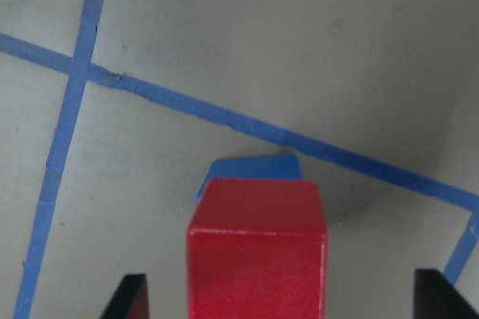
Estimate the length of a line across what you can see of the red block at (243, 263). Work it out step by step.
True span ≈ 4.7 cm
Endpoints: (187, 262), (326, 265)
Span in pixels = √((326 - 187)² + (265 - 262)²) = 139 px
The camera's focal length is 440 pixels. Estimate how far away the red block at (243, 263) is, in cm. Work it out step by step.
Distance from the camera = focal length · true span / span in pixels = 440 · 4.7 / 139 = 14.9 cm
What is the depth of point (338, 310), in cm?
26.5
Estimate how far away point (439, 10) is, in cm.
22.0
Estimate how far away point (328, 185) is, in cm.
24.6
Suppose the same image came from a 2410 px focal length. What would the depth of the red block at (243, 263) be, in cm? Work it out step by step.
Distance from the camera = focal length · true span / span in pixels = 2410 · 4.7 / 139 = 81.5 cm
